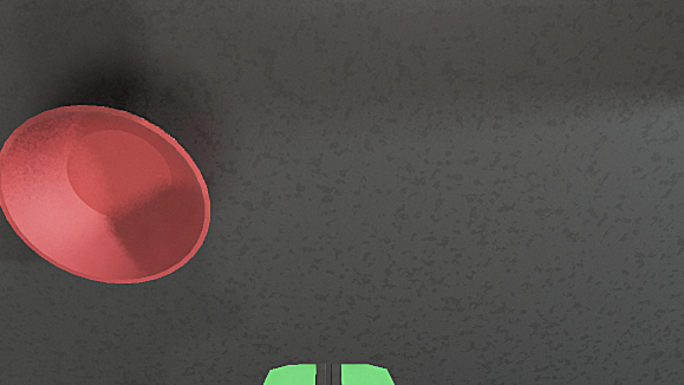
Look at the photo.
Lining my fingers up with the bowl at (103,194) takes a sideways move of 5 in to the left.
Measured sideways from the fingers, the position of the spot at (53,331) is 8 in to the left.
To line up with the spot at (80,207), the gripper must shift left.
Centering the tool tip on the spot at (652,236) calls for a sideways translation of 8 in to the right.
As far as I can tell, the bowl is 14 in from the camera.
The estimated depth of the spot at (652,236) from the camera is 15 in.
